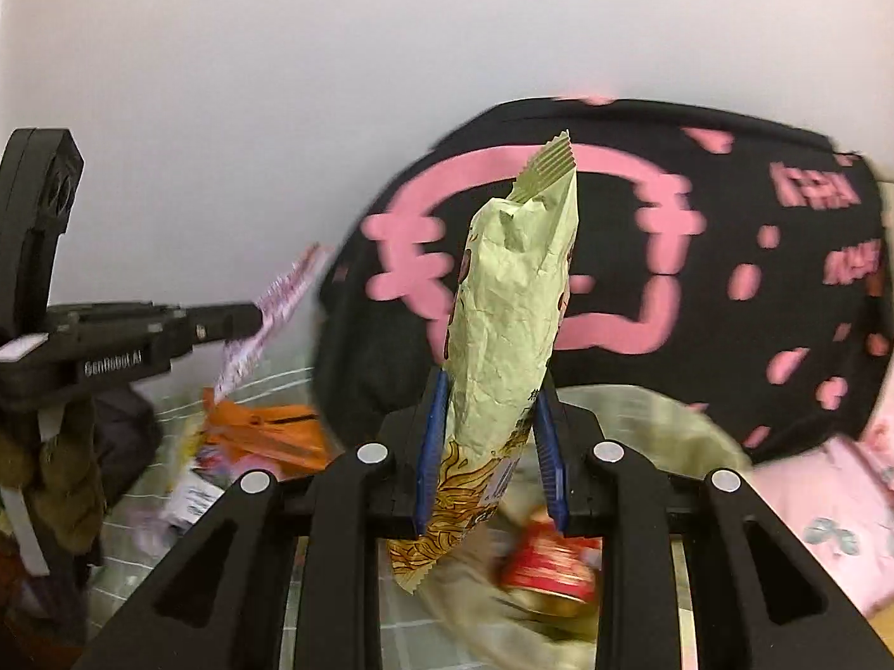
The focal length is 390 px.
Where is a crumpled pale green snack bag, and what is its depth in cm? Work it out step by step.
Location: (513, 325)
Edge pixels: (444, 350), (543, 377)
Size in the image = √((543 - 444)² + (377 - 350)²) = 103 px
Real size ≈ 3.1 cm
Distance from the camera = focal length × real size / size in the image = 390 × 3.1 / 103 = 11.7 cm
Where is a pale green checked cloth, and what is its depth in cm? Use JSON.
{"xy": [260, 389], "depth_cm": 40.2}
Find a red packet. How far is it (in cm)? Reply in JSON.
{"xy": [551, 566], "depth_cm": 20.0}
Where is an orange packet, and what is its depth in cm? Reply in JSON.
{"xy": [266, 433], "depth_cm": 28.4}
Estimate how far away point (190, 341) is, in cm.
14.1
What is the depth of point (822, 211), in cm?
41.1
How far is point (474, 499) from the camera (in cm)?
12.1
